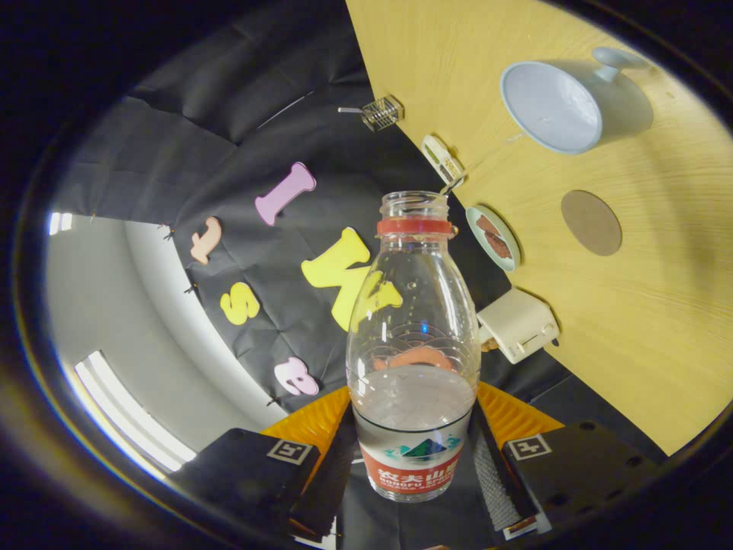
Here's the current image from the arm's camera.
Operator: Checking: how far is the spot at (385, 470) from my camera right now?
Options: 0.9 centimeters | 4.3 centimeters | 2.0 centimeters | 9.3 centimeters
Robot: 9.3 centimeters
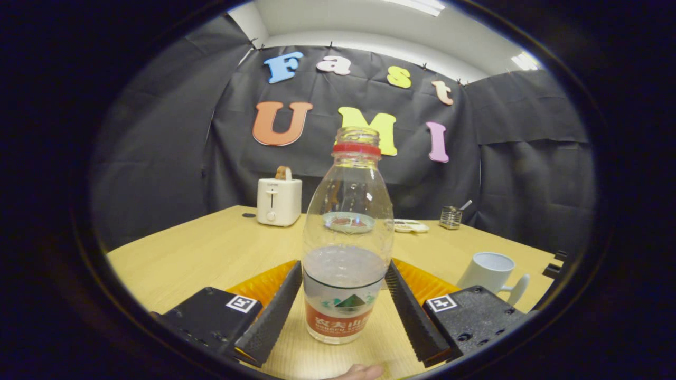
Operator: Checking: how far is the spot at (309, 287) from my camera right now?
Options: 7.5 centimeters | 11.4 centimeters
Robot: 11.4 centimeters
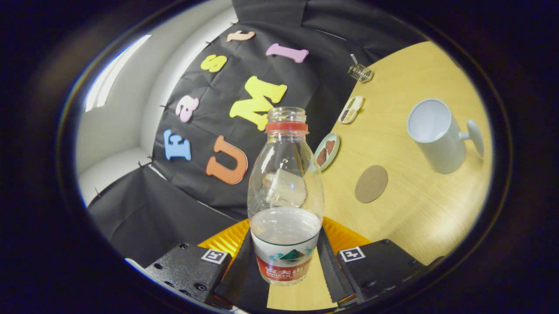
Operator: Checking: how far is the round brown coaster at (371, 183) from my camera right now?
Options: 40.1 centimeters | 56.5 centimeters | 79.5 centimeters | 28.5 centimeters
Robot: 28.5 centimeters
